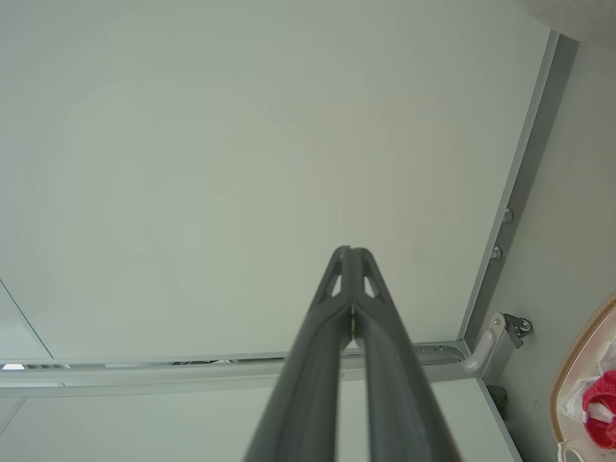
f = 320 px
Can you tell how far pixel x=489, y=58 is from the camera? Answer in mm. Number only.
526
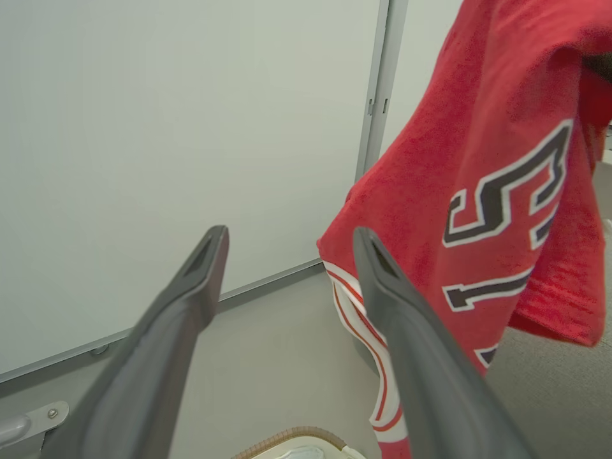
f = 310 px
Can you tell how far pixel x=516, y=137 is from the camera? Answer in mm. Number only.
111
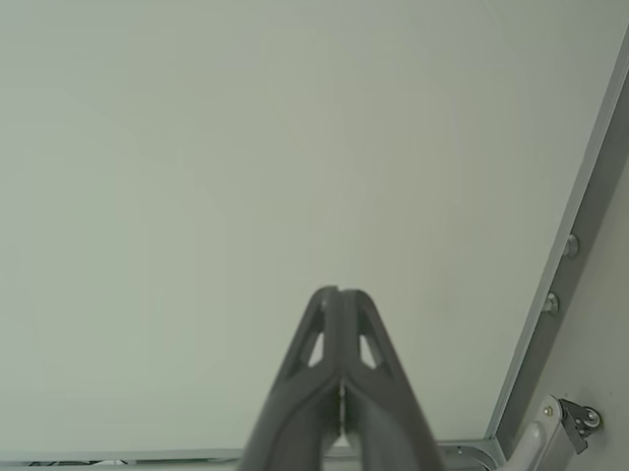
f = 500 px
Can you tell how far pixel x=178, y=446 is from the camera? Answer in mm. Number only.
850
